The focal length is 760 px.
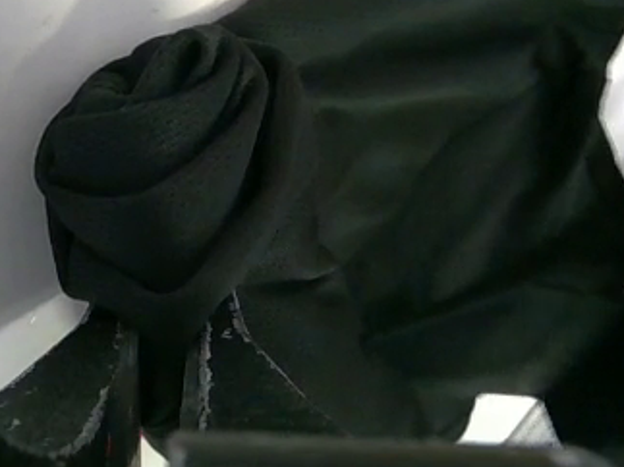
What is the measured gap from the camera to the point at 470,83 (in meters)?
0.192

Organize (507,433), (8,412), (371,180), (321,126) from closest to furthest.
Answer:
(8,412) → (321,126) → (371,180) → (507,433)

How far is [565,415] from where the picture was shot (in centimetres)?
24.0

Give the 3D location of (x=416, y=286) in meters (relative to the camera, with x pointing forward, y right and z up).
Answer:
(0.222, 0.029, -0.015)

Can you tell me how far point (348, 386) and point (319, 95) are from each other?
3.02 inches

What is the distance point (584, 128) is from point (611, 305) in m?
0.051

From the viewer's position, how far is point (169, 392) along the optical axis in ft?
0.284

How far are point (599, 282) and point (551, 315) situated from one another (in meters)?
0.017

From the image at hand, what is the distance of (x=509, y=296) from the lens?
22.8 centimetres

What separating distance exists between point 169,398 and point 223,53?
66 mm

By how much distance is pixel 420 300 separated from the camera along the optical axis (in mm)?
224

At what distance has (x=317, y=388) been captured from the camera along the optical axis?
0.602 ft

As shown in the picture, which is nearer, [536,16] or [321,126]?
[321,126]

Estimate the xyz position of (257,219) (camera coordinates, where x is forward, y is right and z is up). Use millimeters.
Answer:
(131, -10, 3)

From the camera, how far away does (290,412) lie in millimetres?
81

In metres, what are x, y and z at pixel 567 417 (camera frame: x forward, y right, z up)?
(0.240, 0.075, -0.055)

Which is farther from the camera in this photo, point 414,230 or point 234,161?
point 414,230

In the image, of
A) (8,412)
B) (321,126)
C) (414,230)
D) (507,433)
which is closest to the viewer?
(8,412)

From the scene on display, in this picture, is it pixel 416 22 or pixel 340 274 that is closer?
pixel 416 22

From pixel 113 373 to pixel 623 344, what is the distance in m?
0.178

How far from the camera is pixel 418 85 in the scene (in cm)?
18.1

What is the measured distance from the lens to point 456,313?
22.6cm

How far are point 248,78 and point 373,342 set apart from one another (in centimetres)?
11.1
